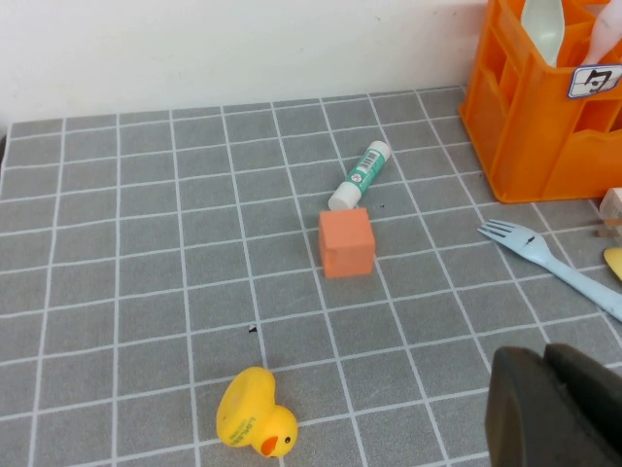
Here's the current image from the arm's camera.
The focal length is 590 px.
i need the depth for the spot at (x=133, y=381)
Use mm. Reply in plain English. About 394 mm.
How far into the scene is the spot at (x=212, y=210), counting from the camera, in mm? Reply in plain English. I'd estimate 498 mm.
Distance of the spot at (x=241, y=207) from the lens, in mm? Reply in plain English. Around 501 mm.
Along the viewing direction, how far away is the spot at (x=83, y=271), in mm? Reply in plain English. 455 mm from the camera.
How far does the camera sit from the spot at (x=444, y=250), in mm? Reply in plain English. It's roughly 470 mm from the lens.
